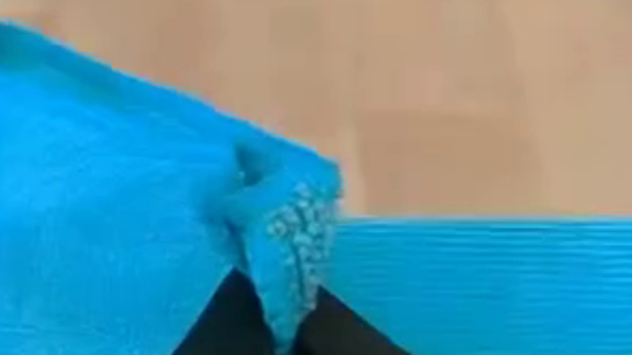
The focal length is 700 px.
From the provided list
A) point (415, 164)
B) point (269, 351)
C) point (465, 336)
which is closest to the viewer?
point (269, 351)

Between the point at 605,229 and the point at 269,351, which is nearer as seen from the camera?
the point at 269,351

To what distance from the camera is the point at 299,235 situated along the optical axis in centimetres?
10.5

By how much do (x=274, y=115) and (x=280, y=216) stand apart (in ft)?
0.340

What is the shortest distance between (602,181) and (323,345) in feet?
0.468

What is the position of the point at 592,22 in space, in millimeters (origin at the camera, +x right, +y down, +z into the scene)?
(81, -46, 221)

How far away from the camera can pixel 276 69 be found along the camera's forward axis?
21.2cm

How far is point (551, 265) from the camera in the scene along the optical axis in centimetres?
18.3

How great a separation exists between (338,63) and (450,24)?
1.43 inches

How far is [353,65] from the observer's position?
21.3 cm

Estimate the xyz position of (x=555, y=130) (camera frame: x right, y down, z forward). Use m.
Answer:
(0.065, -0.013, 0.204)

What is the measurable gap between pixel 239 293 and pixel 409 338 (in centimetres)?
9.0

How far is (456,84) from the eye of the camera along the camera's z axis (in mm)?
210

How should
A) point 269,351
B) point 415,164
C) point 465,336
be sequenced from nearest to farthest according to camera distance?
1. point 269,351
2. point 465,336
3. point 415,164

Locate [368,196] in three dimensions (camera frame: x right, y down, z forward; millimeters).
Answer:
(13, 5, 194)

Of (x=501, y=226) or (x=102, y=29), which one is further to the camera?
(x=102, y=29)

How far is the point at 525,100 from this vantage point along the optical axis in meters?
0.208

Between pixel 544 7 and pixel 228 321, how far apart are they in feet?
0.573

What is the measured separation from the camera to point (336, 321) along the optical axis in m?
0.083

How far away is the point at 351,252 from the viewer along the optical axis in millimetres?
181

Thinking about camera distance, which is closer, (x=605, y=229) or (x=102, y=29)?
(x=605, y=229)

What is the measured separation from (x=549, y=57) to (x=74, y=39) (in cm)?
14.5

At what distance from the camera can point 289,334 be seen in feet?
0.270
